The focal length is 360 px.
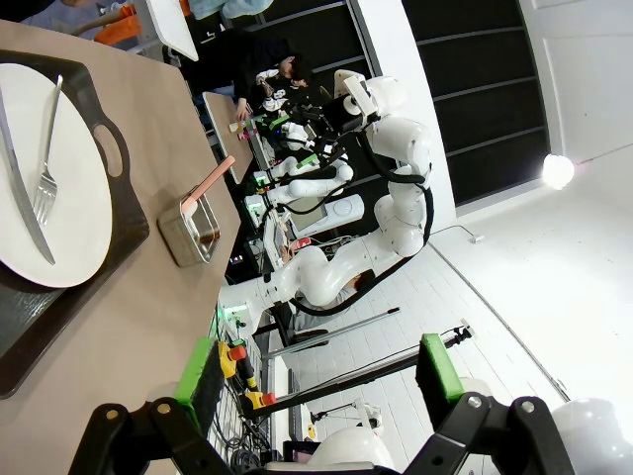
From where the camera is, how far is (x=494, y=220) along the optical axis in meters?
4.92

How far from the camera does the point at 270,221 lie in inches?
104.35

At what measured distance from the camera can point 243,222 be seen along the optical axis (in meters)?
2.22

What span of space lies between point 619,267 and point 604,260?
22.1 centimetres

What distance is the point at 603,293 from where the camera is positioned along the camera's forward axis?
2738 millimetres

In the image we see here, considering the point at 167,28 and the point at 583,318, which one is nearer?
the point at 167,28

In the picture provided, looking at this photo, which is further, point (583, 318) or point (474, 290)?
point (474, 290)

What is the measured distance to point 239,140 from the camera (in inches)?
102.37

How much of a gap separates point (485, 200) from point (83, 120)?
19.217 ft

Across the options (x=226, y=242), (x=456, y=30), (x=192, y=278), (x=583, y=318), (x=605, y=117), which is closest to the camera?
(x=192, y=278)

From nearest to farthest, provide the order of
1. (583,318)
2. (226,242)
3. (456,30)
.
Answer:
1. (226,242)
2. (583,318)
3. (456,30)

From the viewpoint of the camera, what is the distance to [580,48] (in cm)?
351.6

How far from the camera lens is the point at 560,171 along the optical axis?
2621 mm

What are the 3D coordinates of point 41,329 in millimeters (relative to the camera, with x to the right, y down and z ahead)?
(-250, 78, 253)

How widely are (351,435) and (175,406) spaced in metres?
0.47

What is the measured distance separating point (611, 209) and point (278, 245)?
4.60 meters

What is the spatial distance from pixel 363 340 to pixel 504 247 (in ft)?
7.22

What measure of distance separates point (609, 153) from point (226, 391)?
17.968 ft

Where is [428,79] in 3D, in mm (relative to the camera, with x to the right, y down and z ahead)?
(1641, -2367, 4680)

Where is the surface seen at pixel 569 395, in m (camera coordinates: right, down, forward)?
(1.936, 1.162, 2.084)

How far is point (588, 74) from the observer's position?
3.57m

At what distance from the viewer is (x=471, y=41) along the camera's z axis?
14.778 feet

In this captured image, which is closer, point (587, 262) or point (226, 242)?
point (226, 242)
